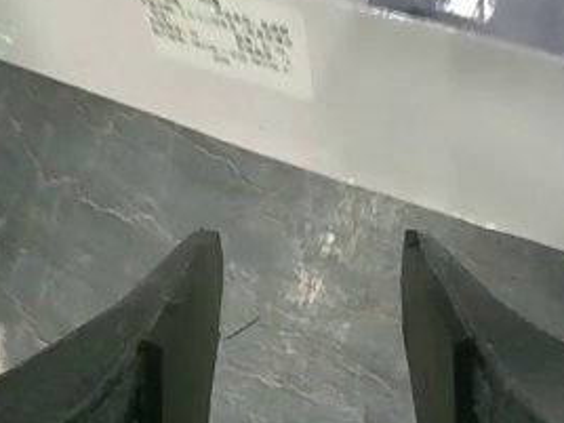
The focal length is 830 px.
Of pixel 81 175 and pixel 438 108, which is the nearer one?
pixel 438 108

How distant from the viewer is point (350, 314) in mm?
251

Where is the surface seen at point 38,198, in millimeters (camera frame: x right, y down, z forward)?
(-87, -5, 299)

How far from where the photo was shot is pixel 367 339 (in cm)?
24.9

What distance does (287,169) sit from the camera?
25.5 cm

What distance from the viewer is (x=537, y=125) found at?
16.6cm

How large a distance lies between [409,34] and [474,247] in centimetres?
8.2

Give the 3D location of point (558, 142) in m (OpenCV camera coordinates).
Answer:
(0.056, -0.014, 0.165)

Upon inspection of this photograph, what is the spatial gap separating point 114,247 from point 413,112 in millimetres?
140

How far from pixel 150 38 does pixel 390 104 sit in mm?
73

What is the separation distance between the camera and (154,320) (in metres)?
0.10

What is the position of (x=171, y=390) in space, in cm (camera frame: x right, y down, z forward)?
(-1.3, 2.1, 9.8)

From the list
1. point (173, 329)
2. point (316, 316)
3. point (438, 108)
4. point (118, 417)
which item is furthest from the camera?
point (316, 316)

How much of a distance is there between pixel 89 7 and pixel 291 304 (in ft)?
0.35

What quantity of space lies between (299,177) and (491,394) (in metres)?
0.18

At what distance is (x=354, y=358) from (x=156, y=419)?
0.547 ft

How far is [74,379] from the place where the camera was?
8.7 centimetres

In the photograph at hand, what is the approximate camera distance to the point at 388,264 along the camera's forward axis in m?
0.24

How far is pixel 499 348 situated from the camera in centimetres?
9.2

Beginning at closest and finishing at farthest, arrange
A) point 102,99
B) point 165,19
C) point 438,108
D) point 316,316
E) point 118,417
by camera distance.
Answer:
point 118,417
point 438,108
point 165,19
point 316,316
point 102,99

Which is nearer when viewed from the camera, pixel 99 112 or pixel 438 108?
pixel 438 108

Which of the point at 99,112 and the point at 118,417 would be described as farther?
the point at 99,112

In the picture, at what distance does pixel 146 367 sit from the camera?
90mm
